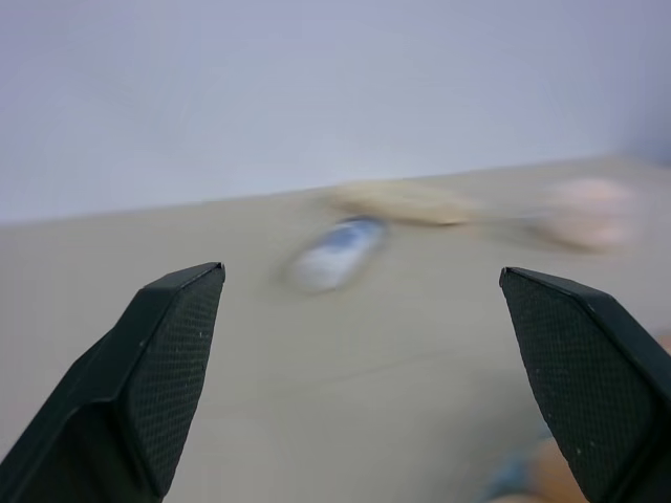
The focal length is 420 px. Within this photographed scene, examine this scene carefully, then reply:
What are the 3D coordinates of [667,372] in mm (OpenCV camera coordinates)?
(48, 17, 59)

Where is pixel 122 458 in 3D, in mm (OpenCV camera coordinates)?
(-32, 31, 60)

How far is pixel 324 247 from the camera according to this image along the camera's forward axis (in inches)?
15.61

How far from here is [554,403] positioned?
80 millimetres

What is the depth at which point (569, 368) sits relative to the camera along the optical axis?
0.07m

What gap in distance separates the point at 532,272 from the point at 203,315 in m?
0.07

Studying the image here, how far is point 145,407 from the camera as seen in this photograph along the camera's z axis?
0.202 ft

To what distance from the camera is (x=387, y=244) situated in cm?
45.9

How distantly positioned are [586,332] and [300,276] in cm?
33.7

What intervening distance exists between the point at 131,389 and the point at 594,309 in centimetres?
7.6

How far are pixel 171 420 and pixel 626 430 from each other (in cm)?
7.3

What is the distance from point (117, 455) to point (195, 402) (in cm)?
2.4

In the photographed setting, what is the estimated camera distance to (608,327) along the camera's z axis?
0.07 m

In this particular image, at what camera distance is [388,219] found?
0.52 metres

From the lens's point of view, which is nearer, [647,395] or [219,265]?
[647,395]

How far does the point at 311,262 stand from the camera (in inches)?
15.13

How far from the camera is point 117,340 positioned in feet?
0.21

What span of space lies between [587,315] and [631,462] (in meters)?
0.02

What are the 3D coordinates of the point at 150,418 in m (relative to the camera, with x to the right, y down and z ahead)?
(-0.029, 0.026, 0.063)

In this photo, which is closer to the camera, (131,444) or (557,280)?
(131,444)
